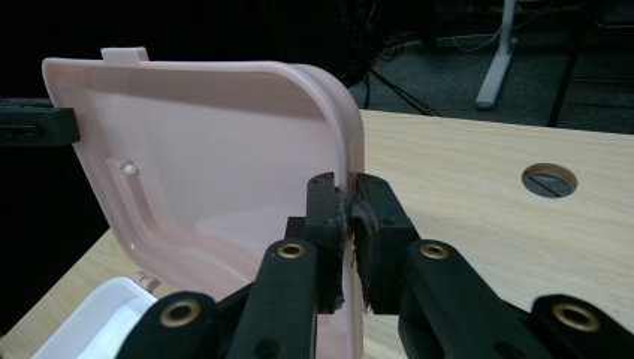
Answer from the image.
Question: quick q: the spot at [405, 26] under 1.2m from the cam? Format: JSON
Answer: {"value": false}

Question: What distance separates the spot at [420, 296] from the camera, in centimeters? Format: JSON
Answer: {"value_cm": 6.1}

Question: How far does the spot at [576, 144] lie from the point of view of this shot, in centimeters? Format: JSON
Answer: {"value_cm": 36.7}

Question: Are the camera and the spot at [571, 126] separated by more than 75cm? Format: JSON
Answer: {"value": true}

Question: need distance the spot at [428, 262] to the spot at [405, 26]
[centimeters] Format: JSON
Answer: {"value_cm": 202.7}

